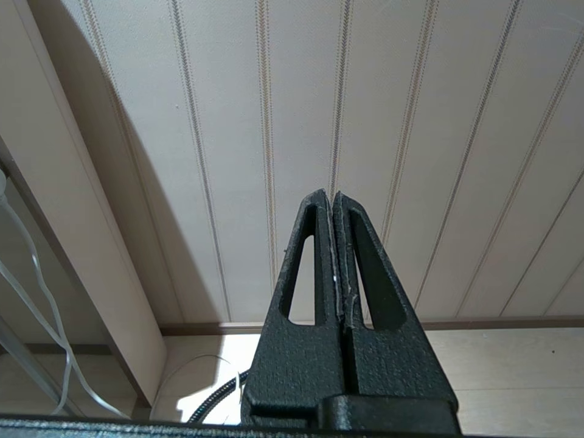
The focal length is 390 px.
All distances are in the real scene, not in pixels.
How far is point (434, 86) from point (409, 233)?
316mm

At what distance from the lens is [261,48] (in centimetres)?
58.3

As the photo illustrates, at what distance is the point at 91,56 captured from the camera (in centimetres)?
59.9

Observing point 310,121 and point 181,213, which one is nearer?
point 310,121

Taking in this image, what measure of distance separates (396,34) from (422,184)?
279 mm

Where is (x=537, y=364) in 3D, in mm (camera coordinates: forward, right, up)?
(931, 594, -351)

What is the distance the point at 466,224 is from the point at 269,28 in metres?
0.53

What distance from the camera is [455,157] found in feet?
2.25

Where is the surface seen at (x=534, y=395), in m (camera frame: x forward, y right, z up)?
(0.883, 0.557, -0.406)

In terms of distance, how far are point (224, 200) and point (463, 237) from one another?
1.634 feet

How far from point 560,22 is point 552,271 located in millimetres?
555

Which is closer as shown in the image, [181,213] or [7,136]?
[7,136]

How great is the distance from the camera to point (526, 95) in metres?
0.61

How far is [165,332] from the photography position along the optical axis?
3.500 feet

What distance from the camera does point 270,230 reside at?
829 mm

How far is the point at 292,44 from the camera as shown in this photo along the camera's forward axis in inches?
22.73

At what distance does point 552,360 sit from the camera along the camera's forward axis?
93.4cm

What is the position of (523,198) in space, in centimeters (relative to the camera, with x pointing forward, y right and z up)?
(73.7, 44.1, 4.0)

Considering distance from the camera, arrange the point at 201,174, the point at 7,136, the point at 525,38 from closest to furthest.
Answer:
1. the point at 7,136
2. the point at 525,38
3. the point at 201,174

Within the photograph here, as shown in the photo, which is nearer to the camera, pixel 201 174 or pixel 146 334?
pixel 201 174

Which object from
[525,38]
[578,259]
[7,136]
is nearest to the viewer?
[7,136]

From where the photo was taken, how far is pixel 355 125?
0.66m

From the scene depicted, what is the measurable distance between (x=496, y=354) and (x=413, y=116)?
66.6 centimetres
